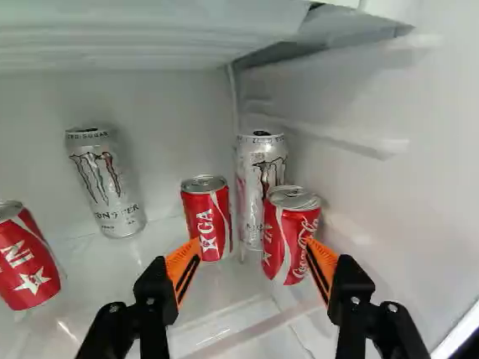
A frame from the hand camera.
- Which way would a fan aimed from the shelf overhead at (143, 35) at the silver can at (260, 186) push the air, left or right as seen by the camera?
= right
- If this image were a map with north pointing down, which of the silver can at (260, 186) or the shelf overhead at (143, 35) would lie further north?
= the silver can
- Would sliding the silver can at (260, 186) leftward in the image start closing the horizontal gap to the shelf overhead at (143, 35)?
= yes
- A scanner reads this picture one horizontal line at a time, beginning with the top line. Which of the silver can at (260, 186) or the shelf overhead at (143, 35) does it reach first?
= the shelf overhead
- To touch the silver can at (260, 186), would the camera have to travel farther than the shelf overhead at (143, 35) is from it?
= yes
